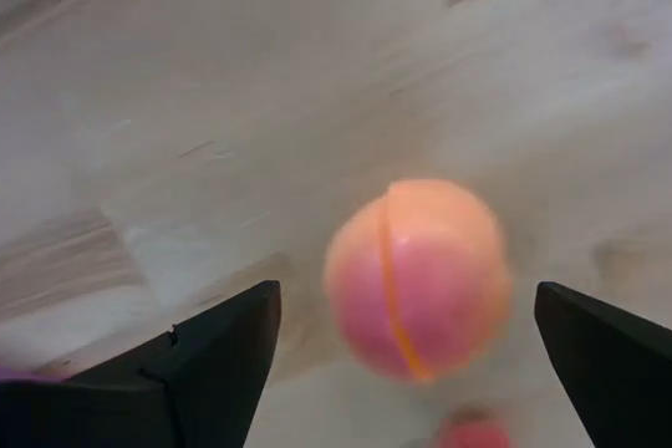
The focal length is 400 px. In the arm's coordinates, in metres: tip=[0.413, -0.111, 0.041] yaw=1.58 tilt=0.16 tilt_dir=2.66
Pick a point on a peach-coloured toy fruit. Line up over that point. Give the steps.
Peach-coloured toy fruit: pixel (417, 279)
Where the gripper would land: (410, 298)
Gap right in the picture ≈ 0.000 m
Gap up in the picture ≈ 0.007 m
Picture right, in the arm's axes = (cos(yaw), sin(yaw)) = (cos(1.58), sin(1.58)) = (-0.009, 1.000)
Picture up, in the arm's axes = (-sin(yaw), cos(yaw)) = (-1.000, -0.009)
Move = gap right * picture right + gap up * picture up = 0.000 * (-0.009, 1.000) + 0.007 * (-1.000, -0.009) = (-0.007, 0.000) m
Goal = tip + move = (0.413, -0.111) + (-0.007, 0.000) = (0.406, -0.111) m
Distance to move = sqrt((-0.007)^2 + 0.000^2) = 0.007 m
Already lined up (within 0.02 m)? 0.007 < 0.02, so yes
